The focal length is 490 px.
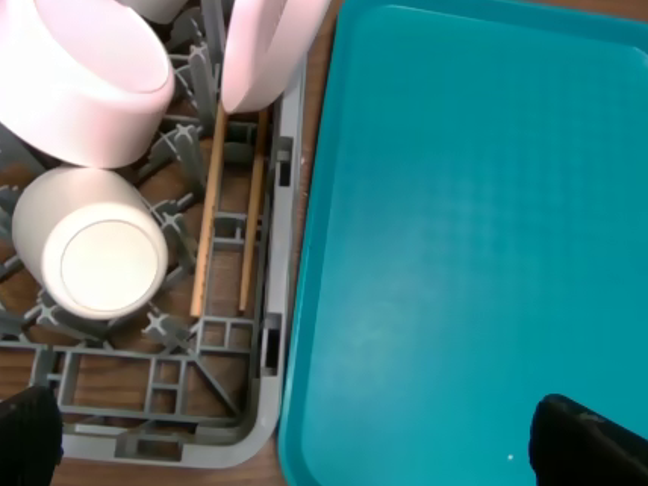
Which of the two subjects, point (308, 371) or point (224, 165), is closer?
point (308, 371)

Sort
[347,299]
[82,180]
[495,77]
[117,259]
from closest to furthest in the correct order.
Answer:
[117,259], [82,180], [347,299], [495,77]

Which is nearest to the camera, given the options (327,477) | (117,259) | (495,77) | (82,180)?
(117,259)

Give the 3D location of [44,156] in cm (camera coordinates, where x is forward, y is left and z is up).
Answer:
(30.5, 17.9, 5.5)

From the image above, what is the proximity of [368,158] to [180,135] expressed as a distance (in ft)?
0.528

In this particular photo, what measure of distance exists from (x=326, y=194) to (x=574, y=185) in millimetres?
197

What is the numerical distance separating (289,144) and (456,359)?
188 millimetres

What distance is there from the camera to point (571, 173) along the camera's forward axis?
1.300 ft

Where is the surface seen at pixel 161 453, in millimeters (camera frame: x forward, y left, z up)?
(214, 72, -93)

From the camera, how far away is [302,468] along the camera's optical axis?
306mm

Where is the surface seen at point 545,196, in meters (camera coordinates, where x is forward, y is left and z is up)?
(0.388, -0.171, 0.036)

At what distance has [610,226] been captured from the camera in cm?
38.7

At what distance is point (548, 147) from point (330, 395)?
0.260 metres

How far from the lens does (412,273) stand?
1.168ft

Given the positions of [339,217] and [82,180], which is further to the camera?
[339,217]

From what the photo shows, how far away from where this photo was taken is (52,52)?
23.1 centimetres

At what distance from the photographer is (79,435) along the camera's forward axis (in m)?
0.208

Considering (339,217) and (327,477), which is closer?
(327,477)

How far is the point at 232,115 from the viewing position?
36.0 cm

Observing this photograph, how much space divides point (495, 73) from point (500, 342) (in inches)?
8.74

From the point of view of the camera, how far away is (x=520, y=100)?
410 mm

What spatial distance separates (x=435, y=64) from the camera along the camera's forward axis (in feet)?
1.349

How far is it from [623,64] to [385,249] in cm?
27.7
